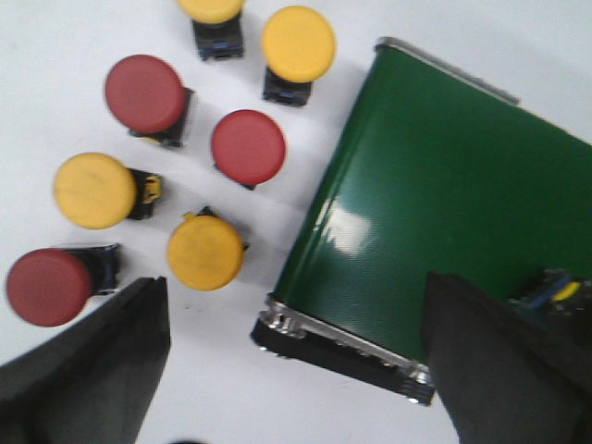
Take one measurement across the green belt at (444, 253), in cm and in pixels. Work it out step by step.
Actual size ≈ 15.1 cm
Edge pixels: (401, 356), (510, 98)
Size in the image = √((510 − 401)² + (356 − 98)²) = 280 px
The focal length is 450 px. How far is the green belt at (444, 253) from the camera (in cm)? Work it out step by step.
Distance = focal length × actual size / size in the image = 450 × 15.1 / 280 = 24.3 cm
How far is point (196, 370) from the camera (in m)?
0.302
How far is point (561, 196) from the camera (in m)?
0.253
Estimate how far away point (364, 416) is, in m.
0.315
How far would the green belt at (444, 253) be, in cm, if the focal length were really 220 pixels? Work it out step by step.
Distance = focal length × actual size / size in the image = 220 × 15.1 / 280 = 11.9 cm
